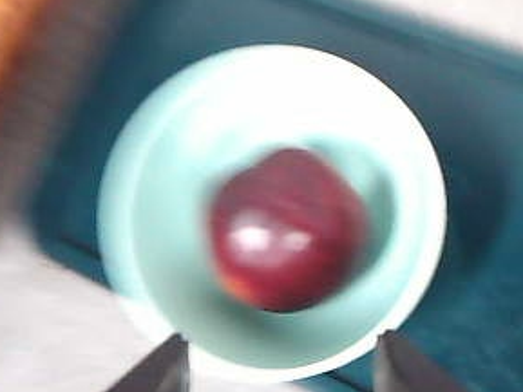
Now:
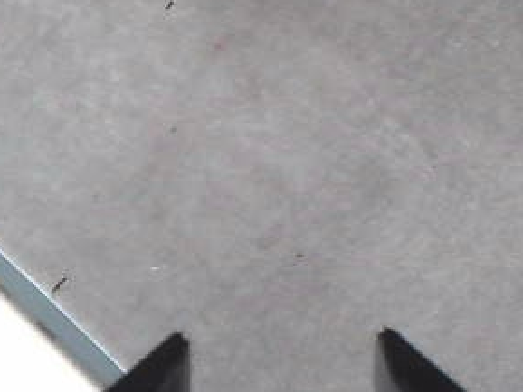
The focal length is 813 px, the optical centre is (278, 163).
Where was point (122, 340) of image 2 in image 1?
out of view
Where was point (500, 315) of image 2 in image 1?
out of view
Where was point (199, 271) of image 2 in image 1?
out of view
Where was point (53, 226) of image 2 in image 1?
out of view
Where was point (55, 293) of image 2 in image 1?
out of view
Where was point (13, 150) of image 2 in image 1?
out of view
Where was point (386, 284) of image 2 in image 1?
out of view
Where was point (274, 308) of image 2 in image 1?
out of view
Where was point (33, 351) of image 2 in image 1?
out of view
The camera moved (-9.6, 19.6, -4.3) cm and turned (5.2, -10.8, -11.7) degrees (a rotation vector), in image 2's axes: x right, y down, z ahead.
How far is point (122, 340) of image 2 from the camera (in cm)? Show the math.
Same point in image 1: out of view, so can't triangulate
Depth ≈ 36.0 cm
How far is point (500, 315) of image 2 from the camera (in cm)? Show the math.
Same point in image 1: out of view, so can't triangulate
Depth ≈ 31.4 cm
